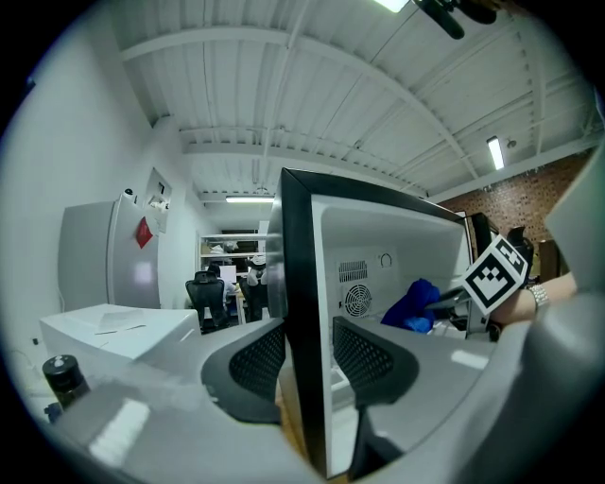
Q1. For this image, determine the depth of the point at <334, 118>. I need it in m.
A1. Roughly 1.459 m from the viewpoint.

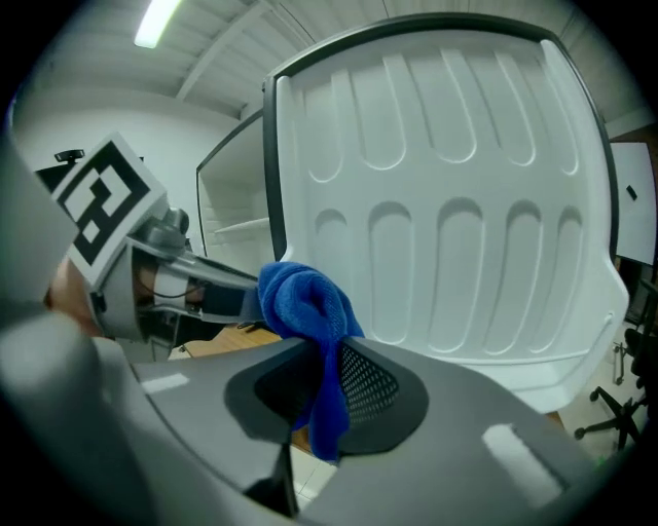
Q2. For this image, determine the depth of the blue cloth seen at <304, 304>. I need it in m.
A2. Roughly 0.094 m from the viewpoint.

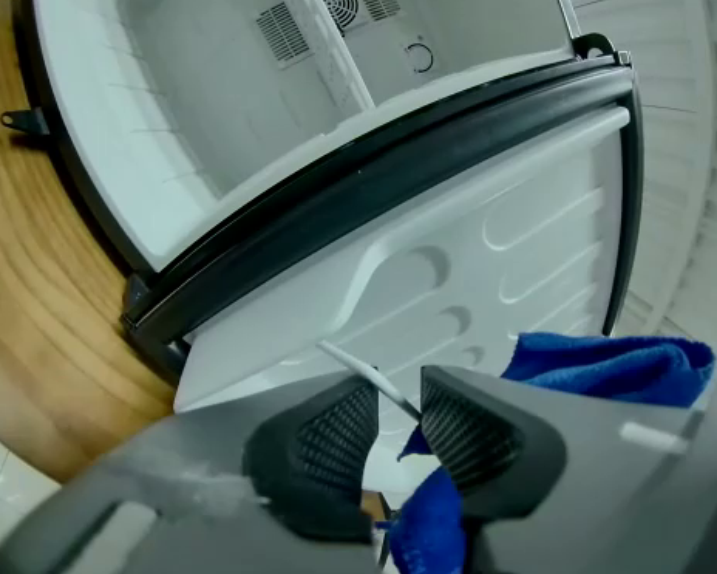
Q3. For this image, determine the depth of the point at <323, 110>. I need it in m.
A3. Roughly 0.284 m from the viewpoint.

